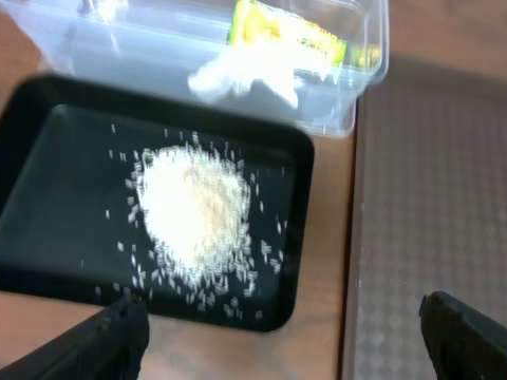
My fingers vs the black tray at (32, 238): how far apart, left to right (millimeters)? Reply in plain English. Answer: To be in line with the black tray at (32, 238), the fingertips should slide 215 mm left.
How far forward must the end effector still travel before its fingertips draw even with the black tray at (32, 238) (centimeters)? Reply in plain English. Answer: Moving straight along its axis, the tool tip reaches the level of the black tray at (32, 238) after 17 cm.
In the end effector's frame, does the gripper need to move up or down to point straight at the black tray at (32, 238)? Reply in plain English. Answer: For pointing at the black tray at (32, 238), the required vertical shift in the gripper's frame is down.
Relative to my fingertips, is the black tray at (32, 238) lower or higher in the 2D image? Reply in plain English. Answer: In the 2D image, the black tray at (32, 238) appears higher than the fingertips.
